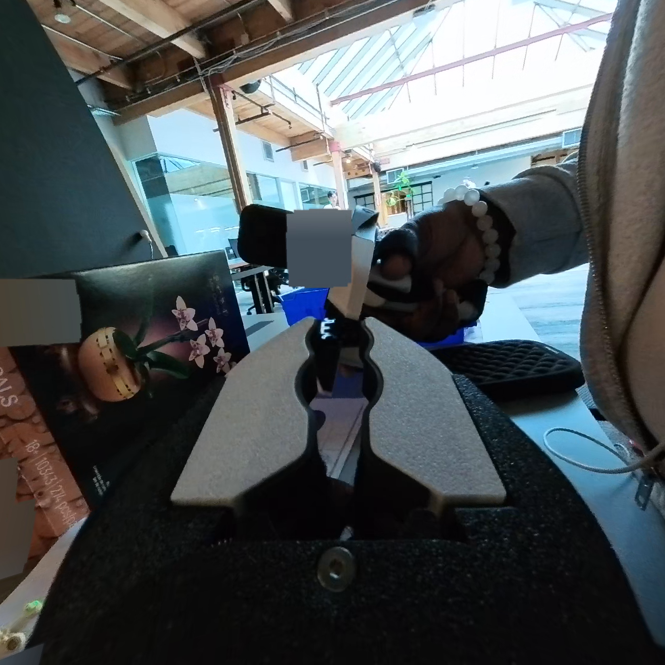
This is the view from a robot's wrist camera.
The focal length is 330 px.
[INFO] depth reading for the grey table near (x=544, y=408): 0.30 meters
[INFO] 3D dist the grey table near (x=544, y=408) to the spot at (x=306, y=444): 0.31 meters
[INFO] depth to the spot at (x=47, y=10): 3.23 meters
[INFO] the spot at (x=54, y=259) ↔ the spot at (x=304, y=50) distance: 4.54 meters
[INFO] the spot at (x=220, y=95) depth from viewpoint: 4.14 meters
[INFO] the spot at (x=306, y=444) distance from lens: 0.07 meters
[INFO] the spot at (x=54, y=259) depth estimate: 0.35 meters
